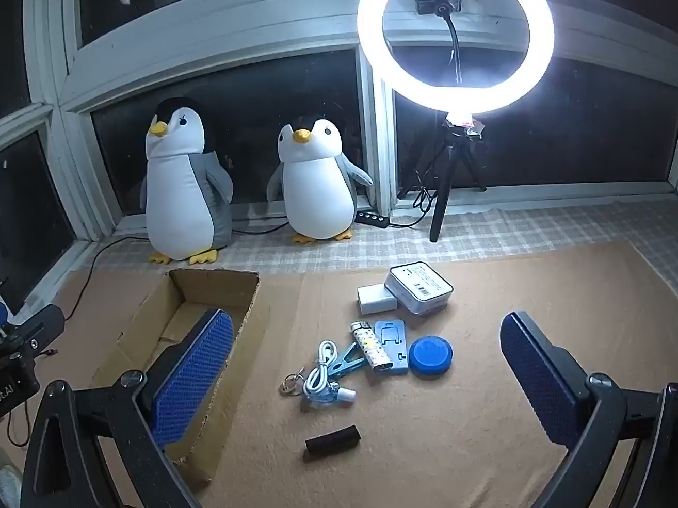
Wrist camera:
closer one? the blue disc / the clutter at pixel x=417, y=285
Tell me briefly.
The blue disc, by the look of it.
Tell me if the clutter at pixel x=417, y=285 would slide into a 50 millimetres opening without touching the sides. Yes or no?
No
